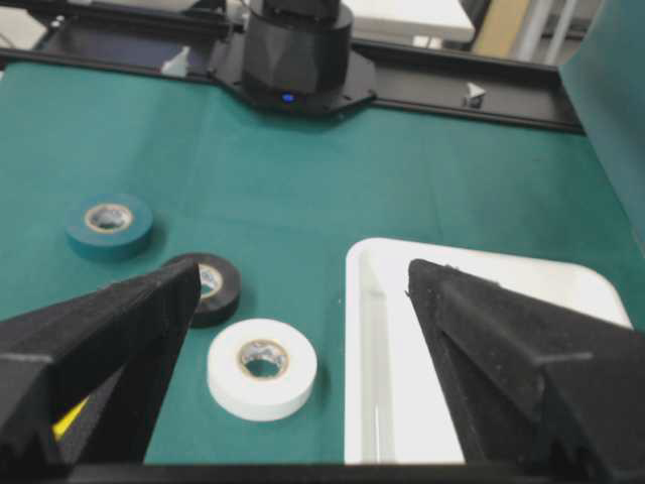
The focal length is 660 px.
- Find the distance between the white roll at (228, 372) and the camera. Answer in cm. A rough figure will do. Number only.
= 44
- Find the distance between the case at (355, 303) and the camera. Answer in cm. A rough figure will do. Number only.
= 48
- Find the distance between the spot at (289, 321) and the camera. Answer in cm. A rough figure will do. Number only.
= 51
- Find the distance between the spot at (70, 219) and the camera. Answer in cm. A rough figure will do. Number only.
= 54
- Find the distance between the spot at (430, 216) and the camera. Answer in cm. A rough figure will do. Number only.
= 65
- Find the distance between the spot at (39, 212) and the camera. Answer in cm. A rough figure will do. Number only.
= 56
